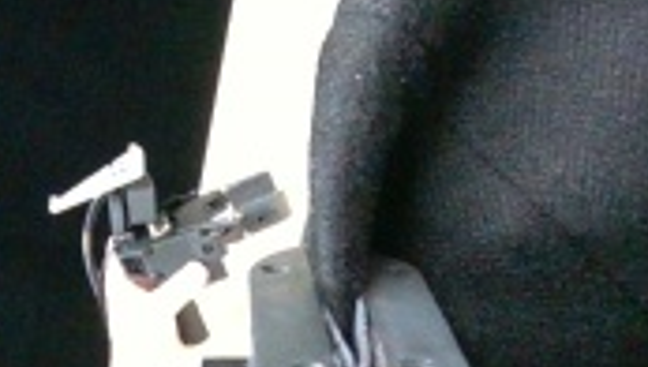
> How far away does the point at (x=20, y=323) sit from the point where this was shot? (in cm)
Maybe 135.7cm.
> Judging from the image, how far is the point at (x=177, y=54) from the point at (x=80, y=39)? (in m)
That's roughly 0.175m.
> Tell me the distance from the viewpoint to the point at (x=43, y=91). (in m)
1.326m, roughly.
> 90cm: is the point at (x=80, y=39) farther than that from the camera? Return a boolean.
true
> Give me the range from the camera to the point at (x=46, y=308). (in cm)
137.7cm, roughly.
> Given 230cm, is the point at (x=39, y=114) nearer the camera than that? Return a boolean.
true
